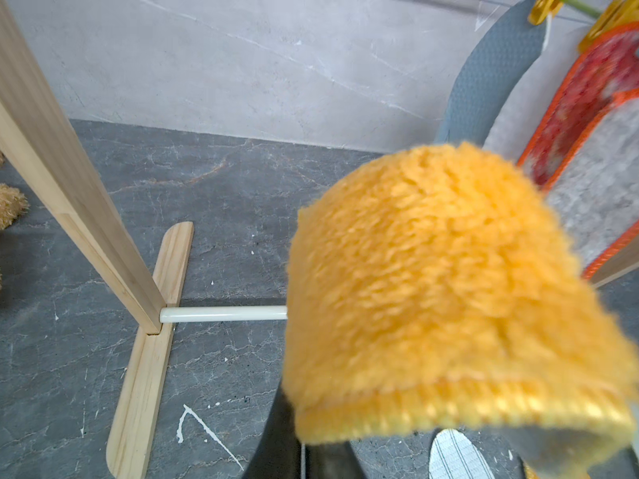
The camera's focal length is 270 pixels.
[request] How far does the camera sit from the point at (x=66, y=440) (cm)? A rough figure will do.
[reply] roughly 20 cm
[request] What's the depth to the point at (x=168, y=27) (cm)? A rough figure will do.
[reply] roughly 34 cm
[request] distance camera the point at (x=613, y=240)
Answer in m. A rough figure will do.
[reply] roughly 0.18 m
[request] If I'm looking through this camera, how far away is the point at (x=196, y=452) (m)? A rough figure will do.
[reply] roughly 0.22 m
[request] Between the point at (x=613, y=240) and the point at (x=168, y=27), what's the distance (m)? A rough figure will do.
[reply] roughly 0.50 m
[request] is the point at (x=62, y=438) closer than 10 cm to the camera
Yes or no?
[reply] no
